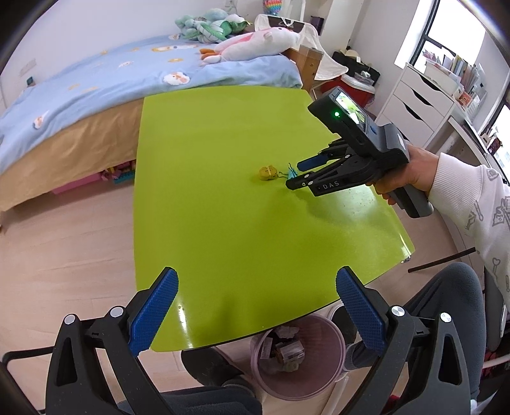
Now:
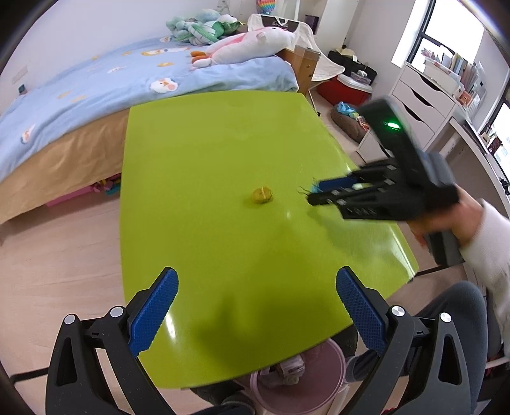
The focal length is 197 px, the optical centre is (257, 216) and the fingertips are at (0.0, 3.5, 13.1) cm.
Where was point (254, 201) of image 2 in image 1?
[260, 178]
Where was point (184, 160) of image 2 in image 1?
[197, 144]
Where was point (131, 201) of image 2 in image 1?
[144, 187]
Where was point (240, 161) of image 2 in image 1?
[247, 145]
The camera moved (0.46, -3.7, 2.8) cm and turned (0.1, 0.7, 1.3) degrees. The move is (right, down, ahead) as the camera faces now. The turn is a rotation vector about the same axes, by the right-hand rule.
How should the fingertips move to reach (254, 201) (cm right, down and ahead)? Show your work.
Match in image 1: (260, 178)
Lens distortion: small
With the camera's turn undone = (260, 178) rotated by (-0.1, -0.7, -1.3) degrees = (257, 178)
Parallax in y = 178 - 201 = -23 px
Pixels from centre = 178 - 216 = -38 px
Depth = (focal length × move down - pixels from centre × move ahead) / parallax = (197 × (-3.7) - (-38) × 2.8) / (-23) = (-728.9 - (-106.4)) / (-23) = -622.5 / (-23) = 27.1 cm
Right of the camera = (x - centre x) × depth / focal length = (254 - 257) × 27.1 / 197 = -0.4 cm
Down from the camera = (y - centre y) × depth / focal length = (201 - 216) × 27.1 / 197 = -2.1 cm
From the fingertips = (right, down, depth) - fingertips = (-0.4, -2.1, 27.1) - (0.0, 3.5, 13.1) = (-0.4, -5.6, 14.0) cm
Would closing now pinch that exact spot? no
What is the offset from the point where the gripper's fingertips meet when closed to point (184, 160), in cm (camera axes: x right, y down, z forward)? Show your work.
Match in image 1: (197, 144)
Lens distortion: too large to triangulate
Estimated depth ≈ 30.2 cm
Right of the camera ≈ -12.1 cm
Down from the camera ≈ -9.3 cm
From the fingertips = (right, down, depth) - fingertips = (-12.1, -9.3, 30.2) - (0.0, 3.5, 13.1) = (-12.1, -12.8, 17.1) cm
Would closing now pinch that exact spot? no
